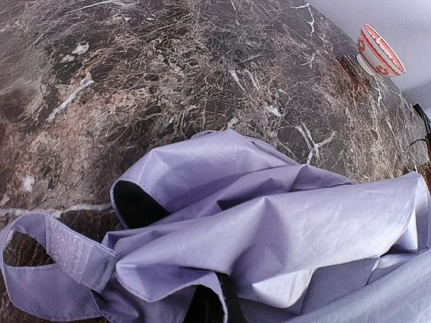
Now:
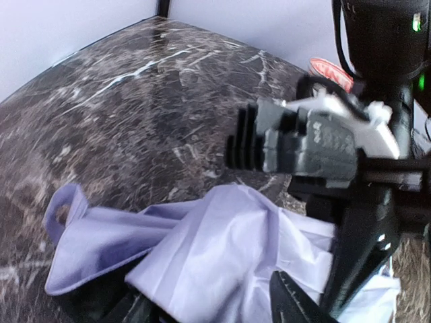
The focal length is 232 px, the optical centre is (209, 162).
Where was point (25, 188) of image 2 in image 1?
[13, 92]
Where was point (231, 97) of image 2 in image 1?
[286, 35]
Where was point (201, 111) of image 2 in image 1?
[258, 39]
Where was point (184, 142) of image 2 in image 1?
[242, 67]
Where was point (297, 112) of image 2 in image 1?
moved
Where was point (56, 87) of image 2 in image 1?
out of view
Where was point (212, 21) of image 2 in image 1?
out of view
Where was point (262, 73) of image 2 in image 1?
[312, 24]
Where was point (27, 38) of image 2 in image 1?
out of view
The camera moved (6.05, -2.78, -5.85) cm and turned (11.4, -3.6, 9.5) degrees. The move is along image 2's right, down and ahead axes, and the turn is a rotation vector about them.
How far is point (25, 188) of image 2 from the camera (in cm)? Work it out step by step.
Match in image 1: (13, 92)
Lens distortion: too large to triangulate
Depth ≈ 18.5 cm
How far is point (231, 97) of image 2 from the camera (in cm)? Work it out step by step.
Match in image 1: (286, 35)
Lens distortion: too large to triangulate
Depth ≈ 34.1 cm
